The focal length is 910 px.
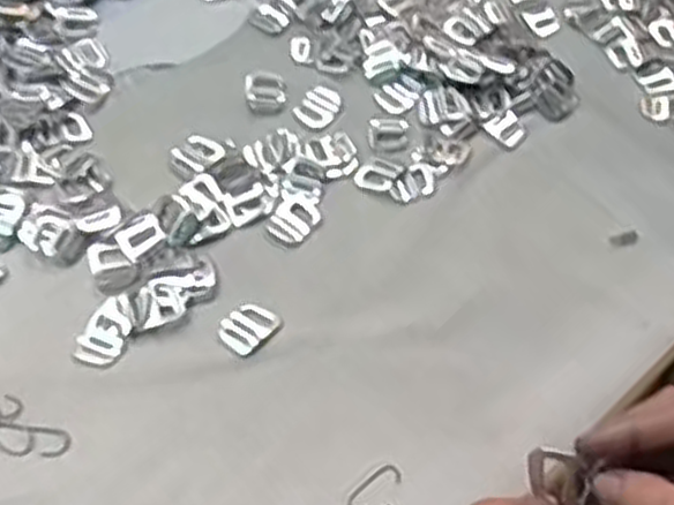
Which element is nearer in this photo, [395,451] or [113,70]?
[395,451]

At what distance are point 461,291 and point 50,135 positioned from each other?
28.9cm

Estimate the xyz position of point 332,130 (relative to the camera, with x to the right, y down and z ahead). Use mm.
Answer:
(-2, -83, 617)

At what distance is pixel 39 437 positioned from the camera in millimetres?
498

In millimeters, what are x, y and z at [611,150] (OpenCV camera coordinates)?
(192, -72, 620)

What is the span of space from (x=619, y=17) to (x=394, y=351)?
340 mm

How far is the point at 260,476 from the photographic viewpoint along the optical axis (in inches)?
19.20

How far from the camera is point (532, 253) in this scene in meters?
0.562

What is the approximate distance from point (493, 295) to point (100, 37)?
342 mm

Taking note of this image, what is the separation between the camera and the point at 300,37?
67.0 cm

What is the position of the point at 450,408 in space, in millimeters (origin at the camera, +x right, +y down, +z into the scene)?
(64, 89, 510)

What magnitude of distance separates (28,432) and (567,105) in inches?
16.03

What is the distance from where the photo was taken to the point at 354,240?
0.571 meters

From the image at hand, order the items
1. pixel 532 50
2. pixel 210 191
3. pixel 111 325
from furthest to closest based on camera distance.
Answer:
pixel 532 50, pixel 210 191, pixel 111 325

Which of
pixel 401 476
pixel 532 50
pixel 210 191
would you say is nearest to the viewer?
pixel 401 476

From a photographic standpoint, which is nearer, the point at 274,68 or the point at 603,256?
the point at 603,256

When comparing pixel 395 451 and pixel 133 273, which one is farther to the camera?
pixel 133 273

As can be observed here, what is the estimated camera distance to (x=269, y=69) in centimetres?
65.2

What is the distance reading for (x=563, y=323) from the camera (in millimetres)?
541

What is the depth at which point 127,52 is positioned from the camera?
0.662 metres

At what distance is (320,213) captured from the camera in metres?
0.580

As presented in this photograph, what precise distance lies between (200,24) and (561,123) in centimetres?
27.5

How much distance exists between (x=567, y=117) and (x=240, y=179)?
0.234 metres
